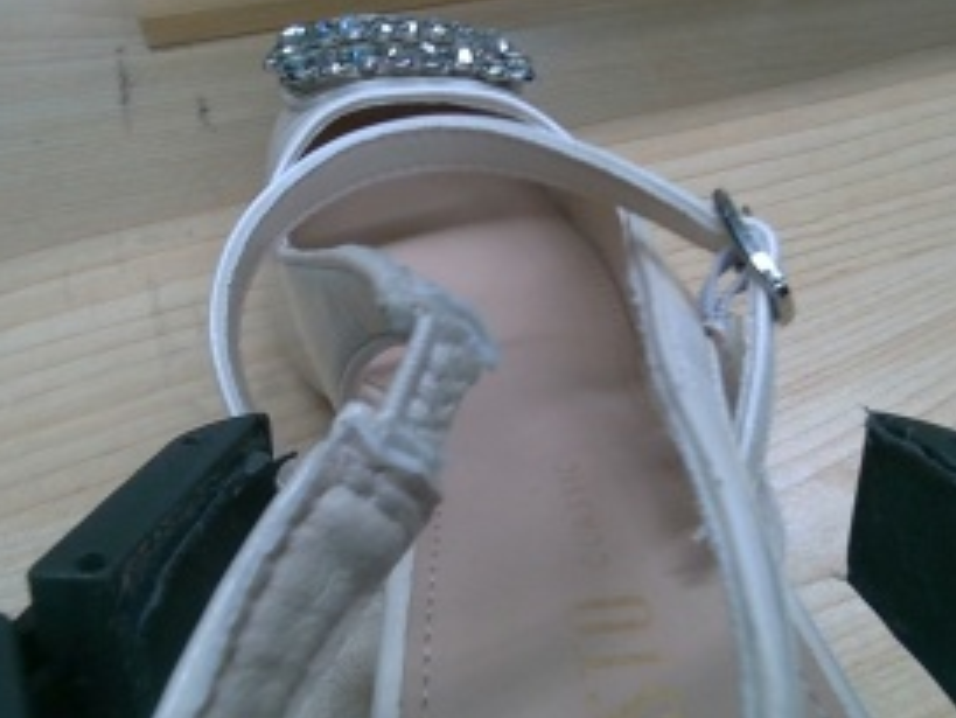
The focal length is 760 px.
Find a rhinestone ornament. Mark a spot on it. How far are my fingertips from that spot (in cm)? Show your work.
Where the fingertips would meet: at (552, 464), depth ≈ 11.4 cm
Rhinestone ornament: at (330, 54), depth ≈ 16.2 cm
Forward = object depth − fingertip depth = 16.2 − 11.4 = 4.8 cm
Right of the fingertips ≈ -4.3 cm
Down from the fingertips ≈ -8.4 cm
Total distance = √(forward² + right² + down²) = √(4.8² + (-4.3)² + (-8.4)²) = 10.6 cm
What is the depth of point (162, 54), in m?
0.232
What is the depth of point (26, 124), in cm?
21.1
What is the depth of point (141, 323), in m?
0.174
